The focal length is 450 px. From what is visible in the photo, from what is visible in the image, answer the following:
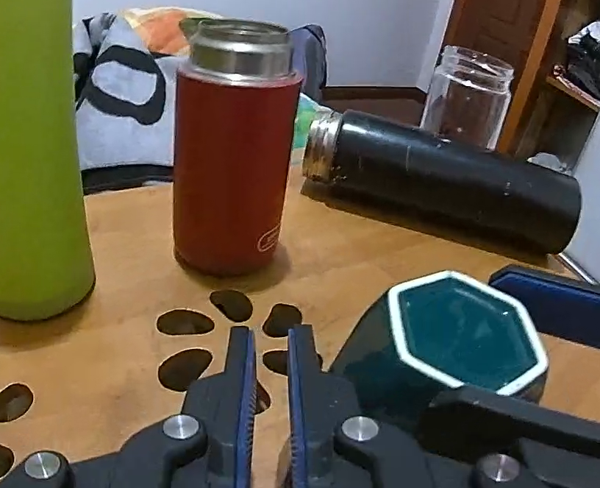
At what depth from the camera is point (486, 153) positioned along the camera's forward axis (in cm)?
30.4

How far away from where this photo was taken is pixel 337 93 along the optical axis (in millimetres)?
2274

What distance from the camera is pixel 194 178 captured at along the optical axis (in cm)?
21.0

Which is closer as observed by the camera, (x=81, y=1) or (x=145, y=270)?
(x=145, y=270)

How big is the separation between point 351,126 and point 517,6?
219.4 cm

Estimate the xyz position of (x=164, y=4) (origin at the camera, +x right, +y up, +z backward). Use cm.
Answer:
(-52.1, 93.2, -152.5)

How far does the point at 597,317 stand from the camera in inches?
4.30

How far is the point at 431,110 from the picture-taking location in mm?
348

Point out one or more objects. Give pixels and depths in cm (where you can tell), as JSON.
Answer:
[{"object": "tall green bottle", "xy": [9, 134], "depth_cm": 14.3}, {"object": "glass jar", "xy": [472, 101]}, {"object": "red flask", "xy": [233, 149], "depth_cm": 20.1}]

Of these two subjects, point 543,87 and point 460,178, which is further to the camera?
point 543,87

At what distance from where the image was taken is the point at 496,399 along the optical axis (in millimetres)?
83

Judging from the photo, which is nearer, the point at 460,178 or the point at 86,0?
the point at 460,178

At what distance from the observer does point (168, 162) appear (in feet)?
1.389

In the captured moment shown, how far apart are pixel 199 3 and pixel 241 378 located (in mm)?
1839

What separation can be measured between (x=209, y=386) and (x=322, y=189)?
0.854ft

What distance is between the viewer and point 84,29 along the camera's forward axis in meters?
0.533

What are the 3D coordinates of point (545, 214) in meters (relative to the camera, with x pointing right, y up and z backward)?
(0.176, 0.019, -0.289)

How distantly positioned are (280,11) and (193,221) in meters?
1.877
